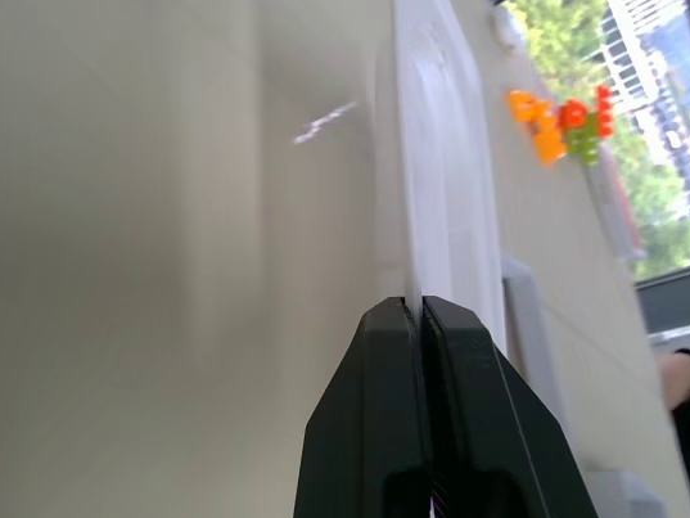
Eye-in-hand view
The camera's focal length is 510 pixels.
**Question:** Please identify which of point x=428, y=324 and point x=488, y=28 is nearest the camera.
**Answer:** point x=428, y=324

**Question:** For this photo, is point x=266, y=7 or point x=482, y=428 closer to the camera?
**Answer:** point x=482, y=428

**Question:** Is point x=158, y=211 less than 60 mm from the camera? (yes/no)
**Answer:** no

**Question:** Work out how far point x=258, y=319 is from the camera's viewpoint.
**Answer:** 170 mm

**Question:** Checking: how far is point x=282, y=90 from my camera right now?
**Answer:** 222 mm

